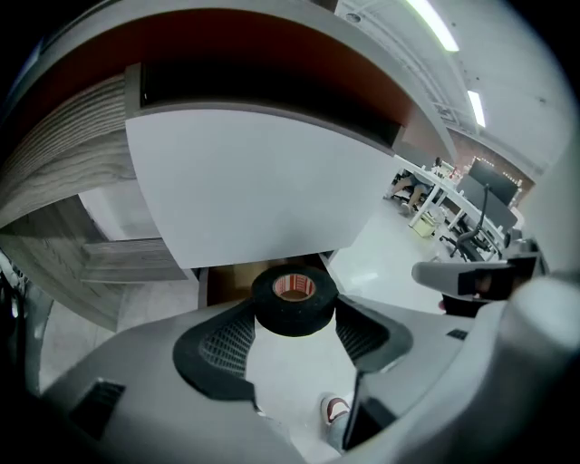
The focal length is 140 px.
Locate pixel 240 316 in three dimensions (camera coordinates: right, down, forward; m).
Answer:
(-0.035, 0.059, 0.082)

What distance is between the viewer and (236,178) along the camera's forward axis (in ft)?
0.22

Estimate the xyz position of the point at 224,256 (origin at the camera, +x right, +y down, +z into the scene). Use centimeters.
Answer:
(-5.6, 2.0, 10.6)

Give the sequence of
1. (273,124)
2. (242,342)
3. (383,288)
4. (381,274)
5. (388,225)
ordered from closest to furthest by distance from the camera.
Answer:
(273,124), (242,342), (383,288), (381,274), (388,225)

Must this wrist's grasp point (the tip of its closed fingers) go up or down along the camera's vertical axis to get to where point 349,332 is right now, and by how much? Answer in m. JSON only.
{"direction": "down", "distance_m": 0.021}

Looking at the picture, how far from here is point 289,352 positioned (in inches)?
11.44

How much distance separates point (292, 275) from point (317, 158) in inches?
3.77

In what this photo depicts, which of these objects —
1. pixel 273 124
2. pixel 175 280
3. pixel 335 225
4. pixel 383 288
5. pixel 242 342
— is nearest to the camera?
pixel 273 124

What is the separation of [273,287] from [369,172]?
0.401 feet

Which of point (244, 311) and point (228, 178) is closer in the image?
point (228, 178)

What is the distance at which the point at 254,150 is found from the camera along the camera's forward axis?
6.0 cm

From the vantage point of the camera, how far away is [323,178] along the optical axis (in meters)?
0.09

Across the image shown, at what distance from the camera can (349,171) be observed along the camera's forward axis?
8.9 cm

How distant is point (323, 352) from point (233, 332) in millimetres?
393

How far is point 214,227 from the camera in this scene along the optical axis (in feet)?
0.28

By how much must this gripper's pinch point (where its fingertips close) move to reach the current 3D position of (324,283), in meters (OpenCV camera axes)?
(0.020, -0.009, 0.001)

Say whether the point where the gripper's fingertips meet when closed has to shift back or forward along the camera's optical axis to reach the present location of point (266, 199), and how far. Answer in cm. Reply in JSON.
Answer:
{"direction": "back", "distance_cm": 2.7}

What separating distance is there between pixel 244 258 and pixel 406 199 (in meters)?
3.28

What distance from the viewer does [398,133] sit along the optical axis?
97 mm

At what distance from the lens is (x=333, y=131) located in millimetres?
65

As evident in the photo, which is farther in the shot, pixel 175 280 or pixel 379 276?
pixel 379 276

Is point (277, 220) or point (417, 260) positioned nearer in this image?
point (277, 220)

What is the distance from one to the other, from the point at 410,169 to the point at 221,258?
95.38 inches

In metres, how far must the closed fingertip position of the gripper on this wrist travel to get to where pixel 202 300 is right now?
0.12

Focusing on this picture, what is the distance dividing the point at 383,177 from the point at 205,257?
0.17 metres

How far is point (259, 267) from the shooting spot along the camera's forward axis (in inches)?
9.68

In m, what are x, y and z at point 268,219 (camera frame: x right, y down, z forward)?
(-0.016, -0.008, 0.096)
